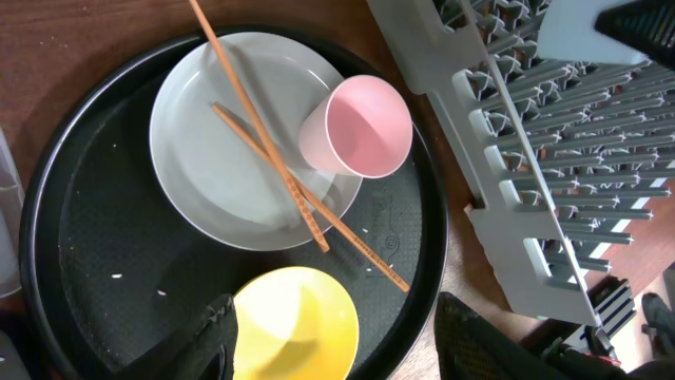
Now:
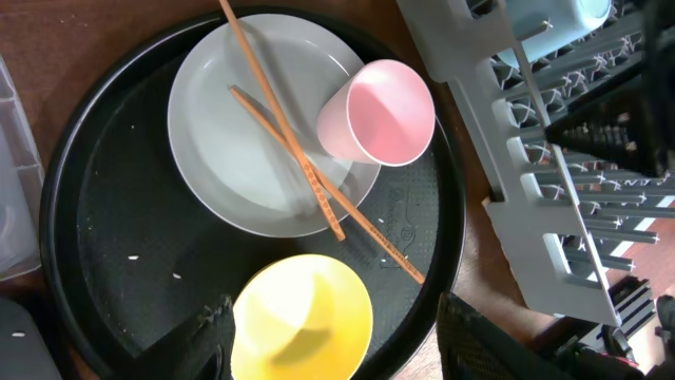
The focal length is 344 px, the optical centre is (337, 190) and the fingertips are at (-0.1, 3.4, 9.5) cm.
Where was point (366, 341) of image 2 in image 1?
[353, 351]
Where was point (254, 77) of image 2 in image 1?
[235, 94]
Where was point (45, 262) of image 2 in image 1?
[26, 284]
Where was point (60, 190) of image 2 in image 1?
[41, 210]
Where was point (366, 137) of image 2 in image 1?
[347, 151]
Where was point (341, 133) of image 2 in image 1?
[323, 146]
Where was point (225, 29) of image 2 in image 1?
[205, 47]
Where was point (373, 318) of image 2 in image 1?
[360, 328]
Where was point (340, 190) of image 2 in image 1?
[323, 202]
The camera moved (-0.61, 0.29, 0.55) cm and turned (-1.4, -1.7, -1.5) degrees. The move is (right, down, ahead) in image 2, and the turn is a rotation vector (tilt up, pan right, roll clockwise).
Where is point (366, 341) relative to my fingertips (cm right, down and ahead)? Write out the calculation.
Match in image 1: (353, 351)
Lens distortion: small
With the camera's turn undone = (353, 351) rotated by (1.4, 1.7, 1.5) degrees = (359, 342)
Disparity in x = 359 − 366 = -7 px, too small to triangulate
Depth ≈ 28.9 cm
Right of the camera = (x − centre x) × depth / focal length = (366 − 337) × 28.9 / 344 = 2.4 cm
Down from the camera = (y − centre y) × depth / focal length = (341 − 190) × 28.9 / 344 = 12.7 cm
From the fingertips = (right, down, depth) − fingertips = (2.4, 12.7, 28.9) − (-0.1, 3.4, 9.5) = (2.5, 9.3, 19.4) cm
Between the fingers? no
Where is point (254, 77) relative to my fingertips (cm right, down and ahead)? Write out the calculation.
Match in image 1: (235, 94)
Lens distortion: small
With the camera's turn undone = (235, 94) rotated by (1.4, 1.7, 1.5) degrees = (248, 83)
Disparity in x = 248 − 254 = -6 px, too small to triangulate
Depth ≈ 29.3 cm
Right of the camera = (x − centre x) × depth / focal length = (254 − 337) × 29.3 / 344 = -7.1 cm
Down from the camera = (y − centre y) × depth / focal length = (77 − 190) × 29.3 / 344 = -9.6 cm
From the fingertips = (right, down, depth) − fingertips = (-7.1, -9.6, 29.3) − (-0.1, 3.4, 9.5) = (-7.0, -13.0, 19.8) cm
Between the fingers? no
